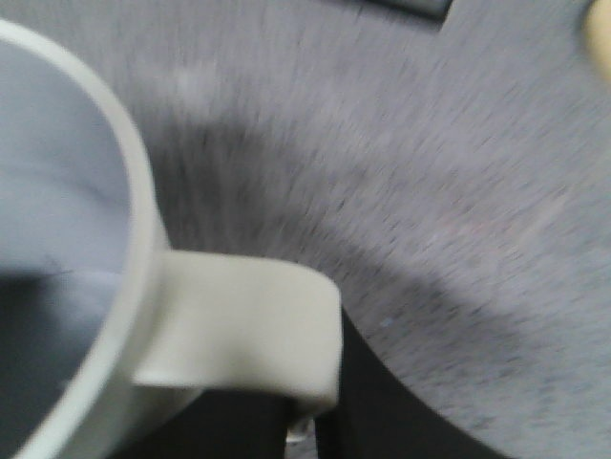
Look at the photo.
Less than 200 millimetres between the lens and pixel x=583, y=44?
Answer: No.
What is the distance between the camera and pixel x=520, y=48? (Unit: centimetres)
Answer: 27.6 centimetres.
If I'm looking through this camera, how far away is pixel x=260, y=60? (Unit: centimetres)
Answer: 25.3 centimetres.
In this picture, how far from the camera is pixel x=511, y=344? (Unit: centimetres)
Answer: 18.9 centimetres.
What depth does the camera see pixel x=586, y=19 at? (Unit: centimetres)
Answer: 29.3 centimetres.
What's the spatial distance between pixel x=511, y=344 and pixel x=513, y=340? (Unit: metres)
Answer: 0.002 metres.
